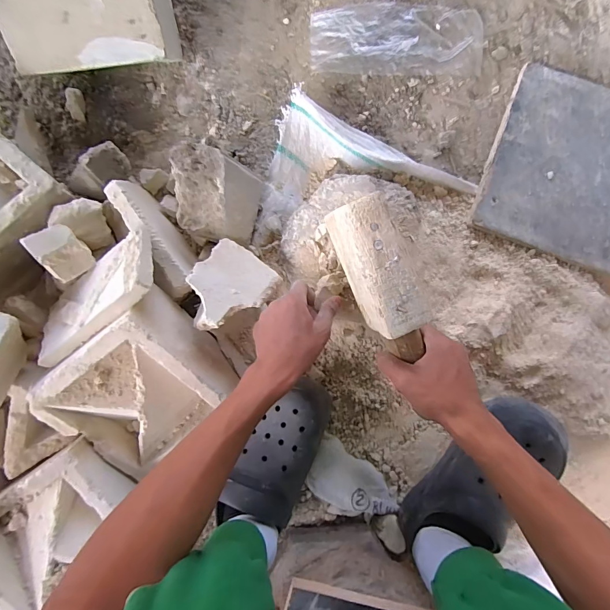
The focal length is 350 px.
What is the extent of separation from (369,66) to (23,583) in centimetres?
85.1

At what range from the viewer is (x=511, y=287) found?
0.464 m

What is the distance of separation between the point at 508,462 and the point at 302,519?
320 millimetres

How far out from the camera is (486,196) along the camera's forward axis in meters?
0.473

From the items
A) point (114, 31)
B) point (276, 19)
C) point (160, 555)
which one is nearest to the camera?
point (160, 555)

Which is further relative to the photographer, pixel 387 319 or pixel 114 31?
pixel 114 31

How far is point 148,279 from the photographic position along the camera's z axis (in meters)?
0.403

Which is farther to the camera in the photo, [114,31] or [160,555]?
[114,31]

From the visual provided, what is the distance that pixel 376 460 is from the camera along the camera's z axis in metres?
0.532

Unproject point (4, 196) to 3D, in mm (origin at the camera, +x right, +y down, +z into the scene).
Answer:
(-381, -138, 446)

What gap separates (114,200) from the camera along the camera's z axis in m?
0.458

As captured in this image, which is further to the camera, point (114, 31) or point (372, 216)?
point (114, 31)

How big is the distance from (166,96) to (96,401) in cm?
45.6

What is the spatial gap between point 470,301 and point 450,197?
151 millimetres

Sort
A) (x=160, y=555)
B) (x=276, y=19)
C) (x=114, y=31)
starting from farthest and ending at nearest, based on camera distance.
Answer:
(x=276, y=19) > (x=114, y=31) > (x=160, y=555)

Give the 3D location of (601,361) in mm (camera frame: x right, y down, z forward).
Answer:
(386, 73, 458)

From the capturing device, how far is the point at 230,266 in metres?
0.448

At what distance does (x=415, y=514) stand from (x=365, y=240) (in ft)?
1.270

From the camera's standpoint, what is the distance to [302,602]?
40.6 cm

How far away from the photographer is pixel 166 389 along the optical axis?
0.473 meters

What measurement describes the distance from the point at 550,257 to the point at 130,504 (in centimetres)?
55.4

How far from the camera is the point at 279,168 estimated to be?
0.509m

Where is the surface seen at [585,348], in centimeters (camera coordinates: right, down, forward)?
(36.1, 5.6, 45.3)
